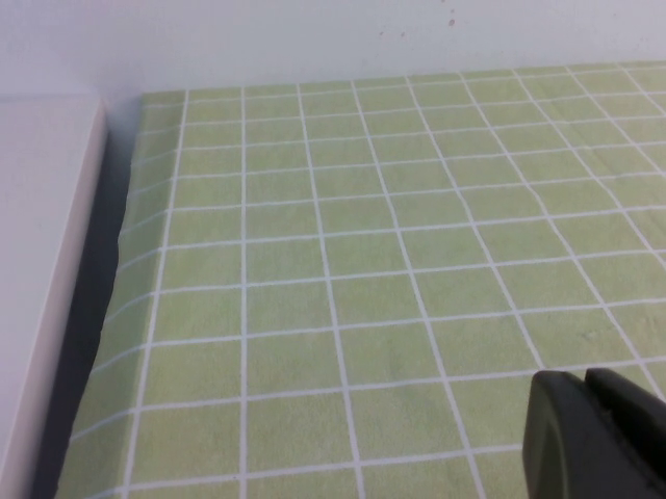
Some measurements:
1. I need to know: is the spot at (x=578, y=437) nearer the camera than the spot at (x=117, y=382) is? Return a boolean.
True
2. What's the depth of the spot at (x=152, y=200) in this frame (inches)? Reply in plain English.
Approximately 18.2 inches.
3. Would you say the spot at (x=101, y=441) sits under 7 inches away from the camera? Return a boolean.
False
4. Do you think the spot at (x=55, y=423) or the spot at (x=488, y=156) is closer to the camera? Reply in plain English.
The spot at (x=55, y=423) is closest.
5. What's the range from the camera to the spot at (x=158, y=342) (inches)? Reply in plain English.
About 13.6 inches.
